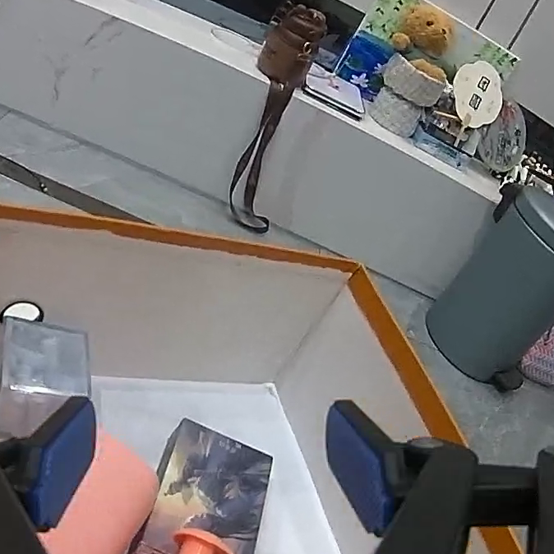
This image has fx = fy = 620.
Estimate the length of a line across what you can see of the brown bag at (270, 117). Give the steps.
True size ≈ 49.4 cm
Opposite edges: (240, 223), (303, 6)
Size in the image = √((303 - 240)² + (223 - 6)²) = 226 px
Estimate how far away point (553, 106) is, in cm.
137.7
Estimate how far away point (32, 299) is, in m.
0.30
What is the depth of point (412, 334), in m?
1.30
